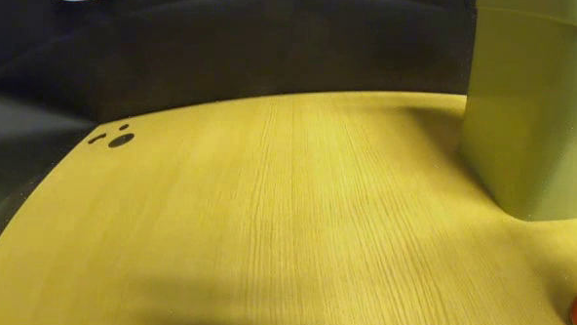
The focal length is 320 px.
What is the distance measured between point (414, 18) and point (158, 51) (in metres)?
0.450

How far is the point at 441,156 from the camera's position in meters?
0.380

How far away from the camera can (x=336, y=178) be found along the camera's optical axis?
0.345 m

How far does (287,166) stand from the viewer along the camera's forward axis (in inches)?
14.73

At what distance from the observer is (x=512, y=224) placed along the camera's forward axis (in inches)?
9.96

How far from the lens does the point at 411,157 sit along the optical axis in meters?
0.380

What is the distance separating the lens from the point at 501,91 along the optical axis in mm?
271

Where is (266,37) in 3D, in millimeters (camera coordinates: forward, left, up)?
(502, 46, 247)

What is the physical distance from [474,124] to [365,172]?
161 millimetres

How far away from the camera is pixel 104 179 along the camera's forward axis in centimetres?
39.8

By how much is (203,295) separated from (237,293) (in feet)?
0.093

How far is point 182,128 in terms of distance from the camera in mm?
517

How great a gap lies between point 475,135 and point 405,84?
281mm

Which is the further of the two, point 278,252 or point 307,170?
point 307,170

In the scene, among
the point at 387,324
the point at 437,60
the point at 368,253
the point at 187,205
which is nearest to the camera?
the point at 387,324

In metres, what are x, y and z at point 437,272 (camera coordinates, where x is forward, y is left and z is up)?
(0.213, -0.118, -0.097)

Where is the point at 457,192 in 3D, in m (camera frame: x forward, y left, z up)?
(0.307, -0.186, -0.031)

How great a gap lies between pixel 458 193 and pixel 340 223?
14.5 cm

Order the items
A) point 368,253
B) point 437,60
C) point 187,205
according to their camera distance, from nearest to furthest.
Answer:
point 368,253
point 187,205
point 437,60

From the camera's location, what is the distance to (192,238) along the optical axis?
27.5 centimetres

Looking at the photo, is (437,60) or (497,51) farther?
(437,60)

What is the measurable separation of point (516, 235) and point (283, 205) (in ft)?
0.785
